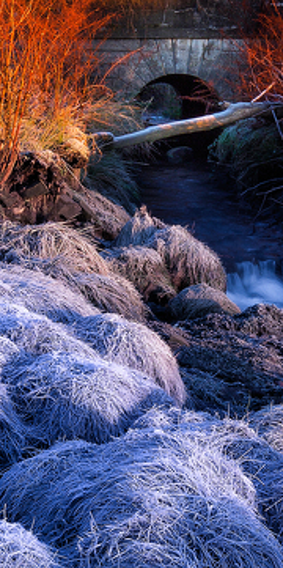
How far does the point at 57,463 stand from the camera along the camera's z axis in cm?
315

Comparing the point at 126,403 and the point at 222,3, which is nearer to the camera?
the point at 126,403

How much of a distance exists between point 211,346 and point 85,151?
12.3ft

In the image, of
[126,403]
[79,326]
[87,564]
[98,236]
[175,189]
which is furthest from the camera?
[175,189]

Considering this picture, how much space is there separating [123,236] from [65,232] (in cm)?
160

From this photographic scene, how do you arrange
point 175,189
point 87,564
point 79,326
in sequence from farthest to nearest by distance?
point 175,189 → point 79,326 → point 87,564

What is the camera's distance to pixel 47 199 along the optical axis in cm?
765

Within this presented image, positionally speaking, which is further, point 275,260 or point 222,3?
point 222,3

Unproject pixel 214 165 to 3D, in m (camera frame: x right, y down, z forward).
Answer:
(0.96, -1.55, 13.40)

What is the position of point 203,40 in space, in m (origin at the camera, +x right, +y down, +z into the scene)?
(0.87, -3.39, 14.33)

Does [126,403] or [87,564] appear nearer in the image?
[87,564]

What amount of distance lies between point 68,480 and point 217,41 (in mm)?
12022

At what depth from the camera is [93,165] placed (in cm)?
1058

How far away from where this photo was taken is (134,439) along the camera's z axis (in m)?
3.23

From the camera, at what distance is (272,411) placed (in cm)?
378

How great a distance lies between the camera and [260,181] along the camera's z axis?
11.7 meters

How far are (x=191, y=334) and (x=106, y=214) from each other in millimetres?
2936

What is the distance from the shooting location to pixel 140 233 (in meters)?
7.86

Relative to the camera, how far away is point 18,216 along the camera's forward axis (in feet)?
24.1

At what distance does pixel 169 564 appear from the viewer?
264 centimetres

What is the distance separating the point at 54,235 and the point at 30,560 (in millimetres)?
3893

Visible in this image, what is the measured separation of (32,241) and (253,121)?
671 cm

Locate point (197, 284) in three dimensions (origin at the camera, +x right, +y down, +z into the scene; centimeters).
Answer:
(39, 0, 708)
